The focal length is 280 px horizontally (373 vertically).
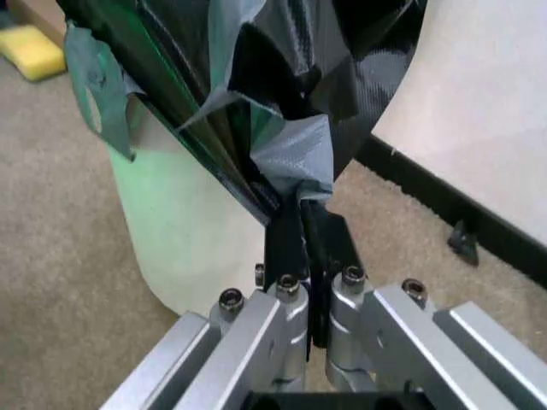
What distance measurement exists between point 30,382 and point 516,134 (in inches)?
25.14

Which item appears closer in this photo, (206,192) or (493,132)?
(206,192)

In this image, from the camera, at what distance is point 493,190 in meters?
0.451

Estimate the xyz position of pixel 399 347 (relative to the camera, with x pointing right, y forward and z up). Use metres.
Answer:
(0.030, 0.065, -0.025)

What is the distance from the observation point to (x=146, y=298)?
0.326 m

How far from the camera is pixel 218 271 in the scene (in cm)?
25.6

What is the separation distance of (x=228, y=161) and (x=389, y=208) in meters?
0.440

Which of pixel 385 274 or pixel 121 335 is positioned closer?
pixel 121 335

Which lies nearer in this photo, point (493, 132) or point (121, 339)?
point (121, 339)

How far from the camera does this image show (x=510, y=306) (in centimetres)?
42.5

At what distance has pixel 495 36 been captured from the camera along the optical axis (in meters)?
0.376

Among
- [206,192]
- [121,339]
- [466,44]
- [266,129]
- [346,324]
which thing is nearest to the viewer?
[346,324]

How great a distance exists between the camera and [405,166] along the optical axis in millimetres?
512

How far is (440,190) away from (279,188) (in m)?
0.476

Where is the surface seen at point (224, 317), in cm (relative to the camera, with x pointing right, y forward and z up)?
(-1.4, 8.3, -2.5)

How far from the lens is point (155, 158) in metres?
0.187

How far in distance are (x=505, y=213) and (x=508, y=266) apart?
7.3 centimetres

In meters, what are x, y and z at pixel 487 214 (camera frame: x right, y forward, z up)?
(0.371, 0.466, -0.010)

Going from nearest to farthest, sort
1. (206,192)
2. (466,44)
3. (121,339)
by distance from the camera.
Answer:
(206,192)
(121,339)
(466,44)

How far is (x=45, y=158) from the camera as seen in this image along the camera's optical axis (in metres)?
0.413

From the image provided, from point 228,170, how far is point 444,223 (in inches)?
19.90

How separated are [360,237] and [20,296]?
17.46 inches

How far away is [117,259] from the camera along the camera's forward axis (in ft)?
1.140
